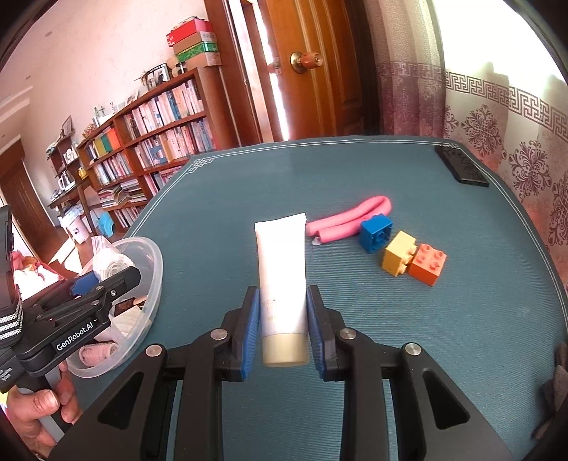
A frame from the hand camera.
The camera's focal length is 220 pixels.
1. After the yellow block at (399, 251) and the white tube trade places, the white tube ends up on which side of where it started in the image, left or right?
Right
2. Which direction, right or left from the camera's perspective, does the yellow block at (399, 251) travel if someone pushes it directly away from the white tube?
Right
